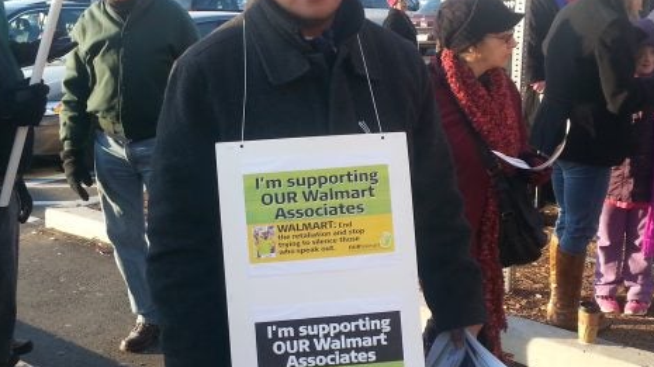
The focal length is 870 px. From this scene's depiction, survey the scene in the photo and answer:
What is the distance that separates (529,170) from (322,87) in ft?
4.37

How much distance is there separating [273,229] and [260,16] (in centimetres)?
56

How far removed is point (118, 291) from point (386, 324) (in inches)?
156

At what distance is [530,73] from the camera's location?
21.9 ft

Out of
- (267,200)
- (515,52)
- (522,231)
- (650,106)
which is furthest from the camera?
(515,52)

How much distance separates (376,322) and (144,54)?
2.71m

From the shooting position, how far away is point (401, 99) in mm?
2318

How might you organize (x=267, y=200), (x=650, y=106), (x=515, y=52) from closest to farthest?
1. (x=267, y=200)
2. (x=650, y=106)
3. (x=515, y=52)

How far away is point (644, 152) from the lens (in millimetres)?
4856

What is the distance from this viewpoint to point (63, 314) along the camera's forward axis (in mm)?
5372

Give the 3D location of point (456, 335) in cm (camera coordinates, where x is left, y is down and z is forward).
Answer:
(-37, 44, 250)

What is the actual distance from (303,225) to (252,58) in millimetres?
441

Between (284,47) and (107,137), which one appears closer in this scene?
(284,47)

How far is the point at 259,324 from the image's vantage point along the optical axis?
2.01m

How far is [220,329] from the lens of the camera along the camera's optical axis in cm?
217

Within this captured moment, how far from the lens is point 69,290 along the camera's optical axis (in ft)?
19.0

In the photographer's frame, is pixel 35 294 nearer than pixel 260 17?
No

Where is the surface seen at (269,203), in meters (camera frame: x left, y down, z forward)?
(0.13, 0.05, 2.02)

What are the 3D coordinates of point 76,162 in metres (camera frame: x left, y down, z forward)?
(1.35, -0.11, 4.67)

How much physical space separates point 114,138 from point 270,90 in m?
2.61

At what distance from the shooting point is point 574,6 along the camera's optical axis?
447 cm

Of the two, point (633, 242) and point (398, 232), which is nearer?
point (398, 232)

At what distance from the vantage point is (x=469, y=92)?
125 inches
